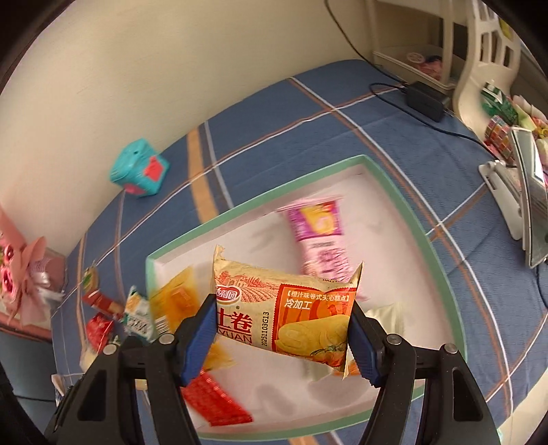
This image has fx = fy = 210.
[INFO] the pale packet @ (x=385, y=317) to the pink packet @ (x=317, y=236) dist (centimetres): 9
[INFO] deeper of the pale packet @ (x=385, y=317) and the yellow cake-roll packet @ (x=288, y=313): pale packet
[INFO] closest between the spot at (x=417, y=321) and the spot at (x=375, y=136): spot at (x=417, y=321)
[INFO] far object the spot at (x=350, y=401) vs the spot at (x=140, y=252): spot at (x=140, y=252)
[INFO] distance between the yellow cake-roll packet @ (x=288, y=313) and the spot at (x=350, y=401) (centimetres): 14
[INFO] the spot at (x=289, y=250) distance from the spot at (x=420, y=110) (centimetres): 30
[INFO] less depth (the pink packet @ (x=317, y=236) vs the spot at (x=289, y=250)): pink packet @ (x=317, y=236)
